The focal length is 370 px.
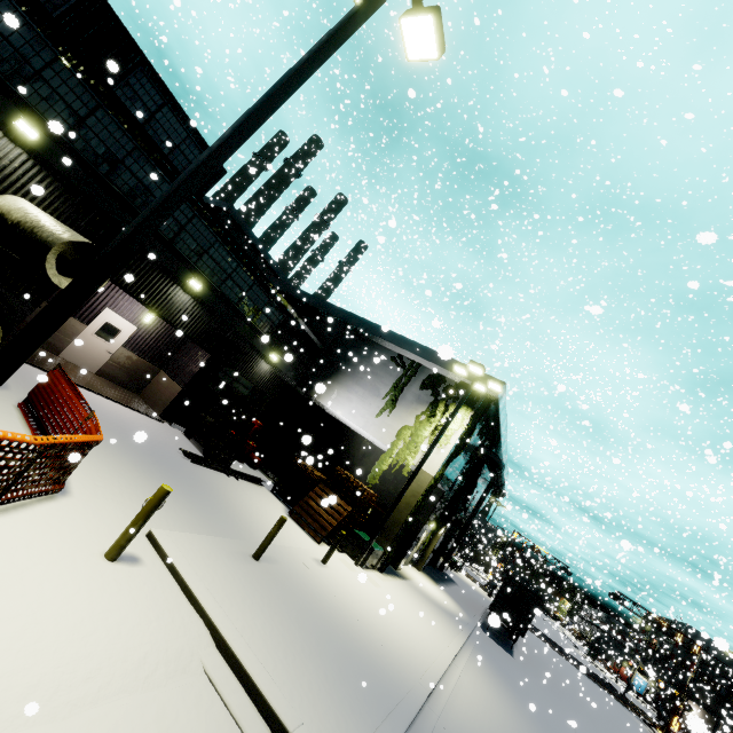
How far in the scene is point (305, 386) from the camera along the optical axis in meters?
23.1

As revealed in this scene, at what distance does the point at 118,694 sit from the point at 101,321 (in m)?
14.1

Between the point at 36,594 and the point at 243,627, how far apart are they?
124 inches

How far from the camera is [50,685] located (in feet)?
12.1

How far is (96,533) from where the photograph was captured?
622 cm

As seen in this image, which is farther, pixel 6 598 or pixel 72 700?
pixel 6 598

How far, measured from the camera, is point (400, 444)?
19.2 meters

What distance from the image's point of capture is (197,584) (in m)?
6.44

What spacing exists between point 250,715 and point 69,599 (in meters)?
2.85

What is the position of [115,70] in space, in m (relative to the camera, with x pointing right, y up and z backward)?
(-4.15, 4.89, -6.05)

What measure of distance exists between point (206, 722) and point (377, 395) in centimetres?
1698

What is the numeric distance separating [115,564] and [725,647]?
7587mm

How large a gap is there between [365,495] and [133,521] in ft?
37.7

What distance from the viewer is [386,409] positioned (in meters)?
20.4

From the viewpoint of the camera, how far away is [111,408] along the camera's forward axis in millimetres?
12844

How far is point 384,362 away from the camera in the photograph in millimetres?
22016

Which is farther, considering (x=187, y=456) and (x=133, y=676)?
(x=187, y=456)

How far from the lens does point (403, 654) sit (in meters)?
9.93

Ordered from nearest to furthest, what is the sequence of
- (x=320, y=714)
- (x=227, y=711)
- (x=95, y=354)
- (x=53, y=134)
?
(x=227, y=711) → (x=320, y=714) → (x=53, y=134) → (x=95, y=354)

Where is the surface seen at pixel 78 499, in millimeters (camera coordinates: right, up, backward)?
(-5281, -2446, -6719)

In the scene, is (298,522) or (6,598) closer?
(6,598)

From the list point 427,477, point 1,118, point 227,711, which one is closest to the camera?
point 227,711

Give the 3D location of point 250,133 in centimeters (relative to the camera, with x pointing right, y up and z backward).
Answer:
(-149, 299, -470)
